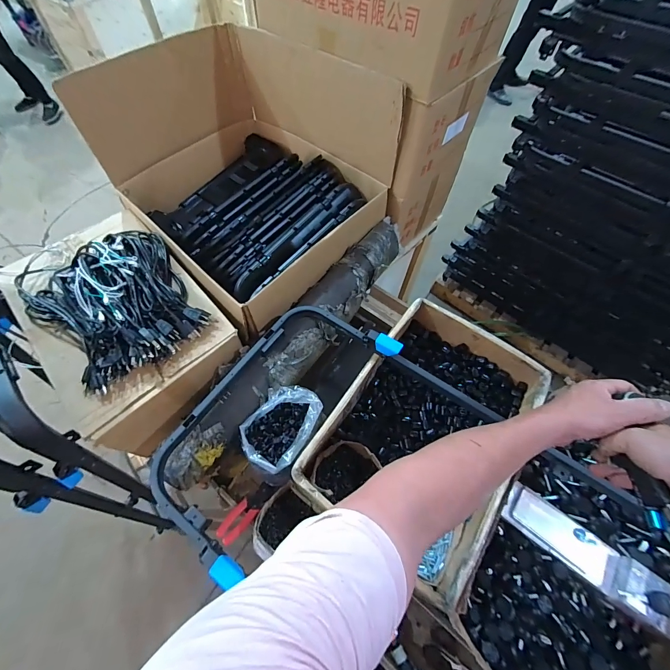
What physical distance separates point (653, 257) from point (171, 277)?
1.479 metres

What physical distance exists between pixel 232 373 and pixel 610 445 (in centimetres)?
62.3

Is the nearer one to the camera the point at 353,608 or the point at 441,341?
the point at 353,608

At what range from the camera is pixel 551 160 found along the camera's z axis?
111.6 centimetres

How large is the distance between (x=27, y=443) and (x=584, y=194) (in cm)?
170.7

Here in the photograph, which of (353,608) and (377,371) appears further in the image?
(377,371)

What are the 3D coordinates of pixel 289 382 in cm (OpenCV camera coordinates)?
(-10.8, 10.5, 76.4)

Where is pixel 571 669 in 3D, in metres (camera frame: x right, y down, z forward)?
(0.393, 0.557, 0.611)

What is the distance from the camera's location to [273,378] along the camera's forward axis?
0.739 m

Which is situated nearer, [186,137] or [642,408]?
[642,408]

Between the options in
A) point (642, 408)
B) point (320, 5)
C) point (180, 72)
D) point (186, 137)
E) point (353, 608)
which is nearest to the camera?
point (353, 608)

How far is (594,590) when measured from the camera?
2.176 ft

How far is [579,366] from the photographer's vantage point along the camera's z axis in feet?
5.698

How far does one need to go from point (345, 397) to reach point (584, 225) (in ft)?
4.019

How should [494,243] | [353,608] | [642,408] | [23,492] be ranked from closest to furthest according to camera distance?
[353,608] < [642,408] < [23,492] < [494,243]

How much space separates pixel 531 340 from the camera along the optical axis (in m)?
1.711

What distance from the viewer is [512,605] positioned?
2.150 feet

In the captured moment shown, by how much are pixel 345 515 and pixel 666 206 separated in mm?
1314

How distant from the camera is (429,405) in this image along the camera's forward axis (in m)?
0.862

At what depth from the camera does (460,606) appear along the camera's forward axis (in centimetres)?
60.7

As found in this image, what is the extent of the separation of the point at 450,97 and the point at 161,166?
82.3 centimetres

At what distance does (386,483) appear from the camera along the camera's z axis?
0.356 metres

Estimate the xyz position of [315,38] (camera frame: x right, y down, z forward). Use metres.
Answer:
(-0.049, -0.716, 0.747)
